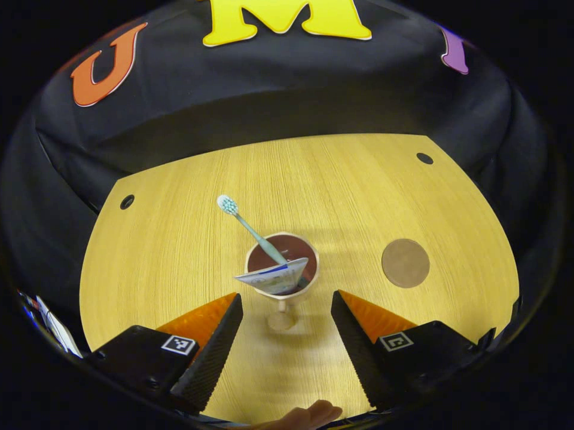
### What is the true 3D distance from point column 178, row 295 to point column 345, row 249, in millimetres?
It comes to 277 mm.

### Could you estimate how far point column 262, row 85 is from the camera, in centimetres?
Close to 30.3 cm.

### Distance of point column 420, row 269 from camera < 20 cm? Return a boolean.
false

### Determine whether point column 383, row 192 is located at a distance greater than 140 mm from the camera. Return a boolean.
true

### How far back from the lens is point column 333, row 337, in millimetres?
Approximately 198 mm.

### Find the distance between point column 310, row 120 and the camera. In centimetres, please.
That's 40.5 cm.

